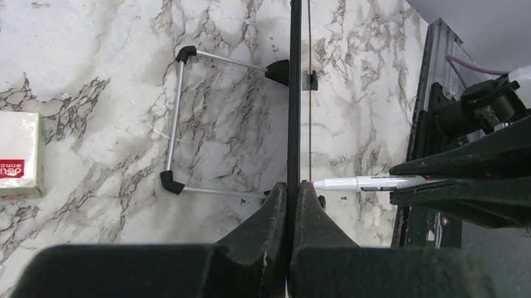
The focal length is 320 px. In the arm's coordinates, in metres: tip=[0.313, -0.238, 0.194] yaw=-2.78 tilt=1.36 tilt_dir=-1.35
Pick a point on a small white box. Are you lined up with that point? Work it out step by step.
Small white box: pixel (20, 140)
Going straight down, the gripper lands at: (194, 244)
Offset right in the image: about -0.133 m
Offset up in the image: about 0.052 m
Image right, in the arm's axes = (cos(yaw), sin(yaw)) = (cos(-2.78), sin(-2.78)) = (-0.935, -0.354)
Image up, in the arm's axes = (-sin(yaw), cos(yaw)) = (0.354, -0.935)
Move = offset right * image right + offset up * image up = -0.133 * (-0.935, -0.354) + 0.052 * (0.354, -0.935) = (0.143, -0.002) m
New position = tip + move = (0.313, -0.238) + (0.143, -0.002) = (0.456, -0.240) m
Length of the move = sqrt(0.143^2 + (-0.002)^2) = 0.143 m
Lined up (within 0.02 m)? 0.143 >= 0.02, so no
